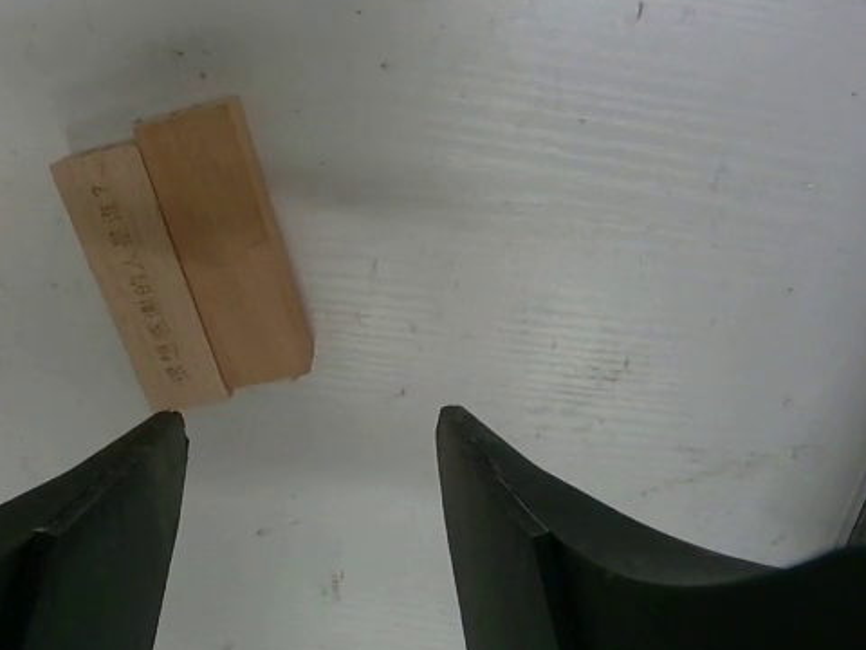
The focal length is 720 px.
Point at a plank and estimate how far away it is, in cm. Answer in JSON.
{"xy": [105, 190], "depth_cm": 17.7}
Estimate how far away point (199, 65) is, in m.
0.175
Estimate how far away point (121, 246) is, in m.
0.184
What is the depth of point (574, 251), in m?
0.190
